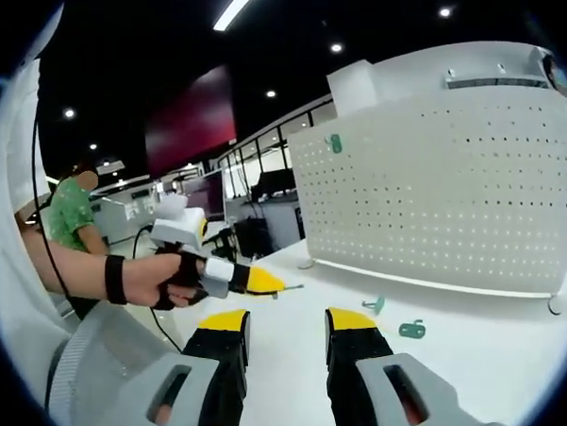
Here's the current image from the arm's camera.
Prompt: Looking from the camera, how much further away is the point at (x=194, y=312) than the mounting plate at (x=436, y=202)?
Response: 0.13m

Prompt: What's the depth of the point at (x=243, y=176) in this frame?
Response: 5.49m

Prompt: Tell me how far it is between the mounting plate at (x=436, y=202) and the point at (x=243, y=176).
Response: 5.48m

